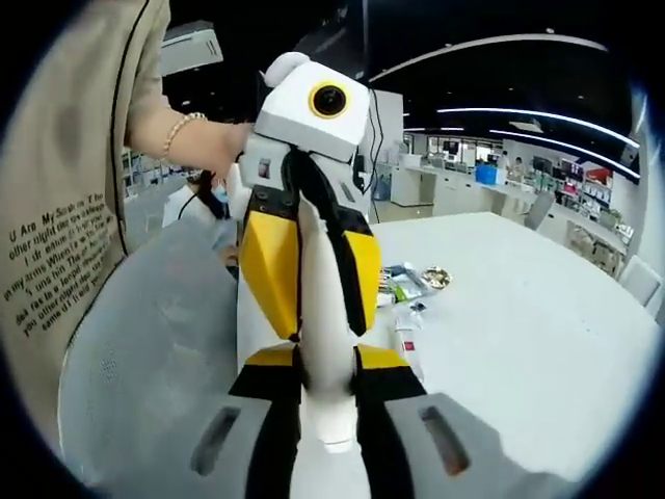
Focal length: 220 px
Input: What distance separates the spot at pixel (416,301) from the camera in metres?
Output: 0.347
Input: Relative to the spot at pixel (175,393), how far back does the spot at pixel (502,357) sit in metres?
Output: 0.038
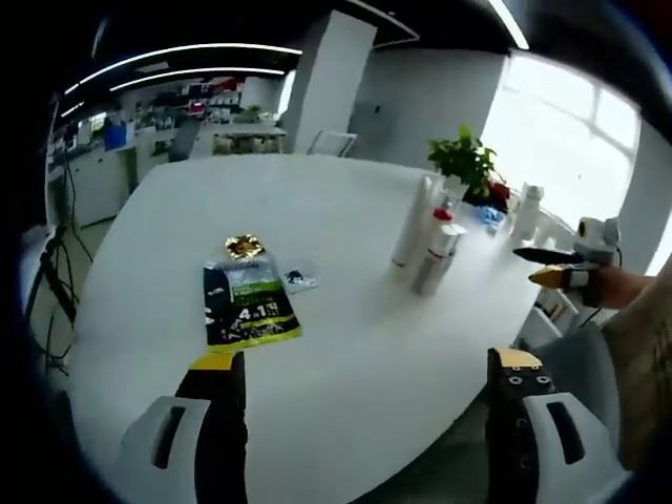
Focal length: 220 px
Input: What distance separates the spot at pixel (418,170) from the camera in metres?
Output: 1.552
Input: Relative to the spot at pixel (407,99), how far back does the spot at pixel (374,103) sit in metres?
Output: 0.382
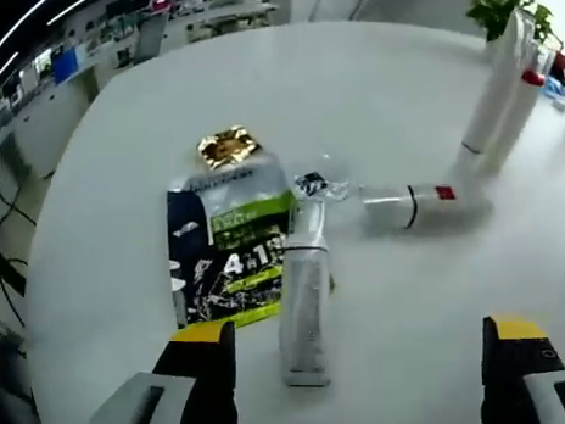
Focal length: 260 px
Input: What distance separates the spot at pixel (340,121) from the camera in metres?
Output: 0.302
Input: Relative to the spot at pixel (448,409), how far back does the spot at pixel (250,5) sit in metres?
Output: 1.944
